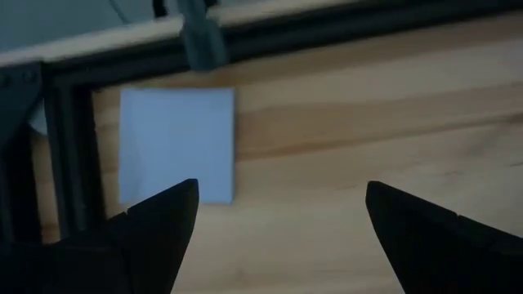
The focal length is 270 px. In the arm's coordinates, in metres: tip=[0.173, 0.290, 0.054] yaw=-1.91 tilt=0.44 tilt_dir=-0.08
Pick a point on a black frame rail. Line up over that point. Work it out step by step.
Black frame rail: pixel (62, 140)
Spot straight below the gripper: (291, 187)
Gap right in the picture: about -0.147 m
Gap up in the picture: about 0.031 m
Picture right, in the arm's axes = (cos(yaw), sin(yaw)) = (cos(-1.91), sin(-1.91)) = (-0.333, -0.943)
Picture up, in the arm's axes = (-sin(yaw), cos(yaw)) = (0.943, -0.333)
Move = gap right * picture right + gap up * picture up = -0.147 * (-0.333, -0.943) + 0.031 * (0.943, -0.333) = (0.078, 0.128) m
Target = tip + move = (0.173, 0.290) + (0.078, 0.128) = (0.251, 0.418) m
Distance to move = sqrt(0.078^2 + 0.128^2) = 0.150 m
Lined up before the move (within 0.02 m)? 0.150 >= 0.02, so no
